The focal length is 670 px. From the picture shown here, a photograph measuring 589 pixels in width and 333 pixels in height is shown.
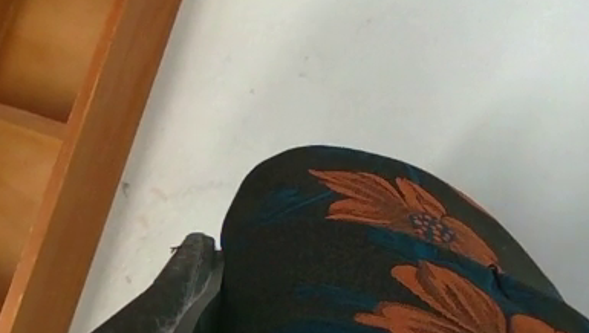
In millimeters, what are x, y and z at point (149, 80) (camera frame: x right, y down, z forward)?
(-67, -40, 301)

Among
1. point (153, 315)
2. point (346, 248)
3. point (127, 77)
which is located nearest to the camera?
point (153, 315)

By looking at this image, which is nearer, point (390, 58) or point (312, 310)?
point (312, 310)

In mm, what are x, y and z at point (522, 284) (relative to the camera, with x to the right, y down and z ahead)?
(45, 23, 135)

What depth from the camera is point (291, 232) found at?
0.125 meters

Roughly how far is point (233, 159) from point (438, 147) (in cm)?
8.7

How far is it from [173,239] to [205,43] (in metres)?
0.091

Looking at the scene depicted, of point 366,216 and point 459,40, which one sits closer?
point 366,216

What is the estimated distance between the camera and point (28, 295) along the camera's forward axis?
25.0 cm

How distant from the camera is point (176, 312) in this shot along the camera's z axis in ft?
0.307

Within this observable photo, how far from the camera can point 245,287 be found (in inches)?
4.21

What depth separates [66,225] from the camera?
0.264m

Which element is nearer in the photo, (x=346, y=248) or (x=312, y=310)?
(x=312, y=310)

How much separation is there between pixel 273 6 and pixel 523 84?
11.3 cm

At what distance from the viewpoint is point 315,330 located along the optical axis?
89 millimetres

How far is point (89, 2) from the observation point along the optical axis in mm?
316

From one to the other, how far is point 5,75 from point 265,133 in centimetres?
13.5

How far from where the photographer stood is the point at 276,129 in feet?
0.960

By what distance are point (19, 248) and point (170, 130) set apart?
89mm

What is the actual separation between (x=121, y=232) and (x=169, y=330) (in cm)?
21.7

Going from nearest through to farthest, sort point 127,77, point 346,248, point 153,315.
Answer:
1. point 153,315
2. point 346,248
3. point 127,77

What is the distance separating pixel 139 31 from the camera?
0.921ft

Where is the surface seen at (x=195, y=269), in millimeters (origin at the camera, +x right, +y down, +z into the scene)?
(-18, 18, 116)
